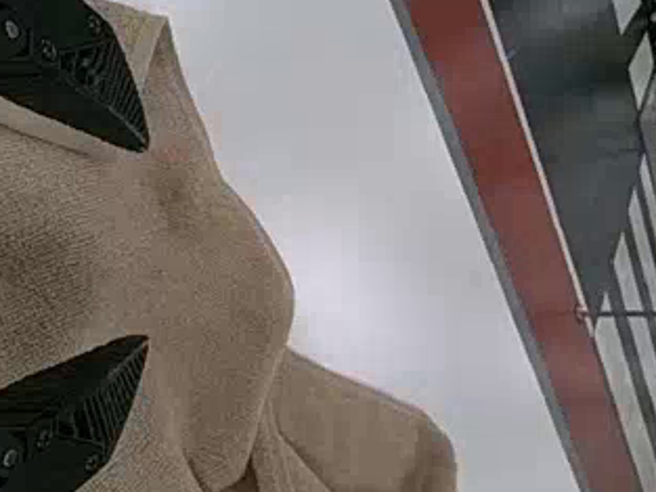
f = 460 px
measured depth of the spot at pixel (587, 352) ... 3.31 m
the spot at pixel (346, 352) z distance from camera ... 0.37 m
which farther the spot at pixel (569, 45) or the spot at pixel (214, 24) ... the spot at pixel (569, 45)
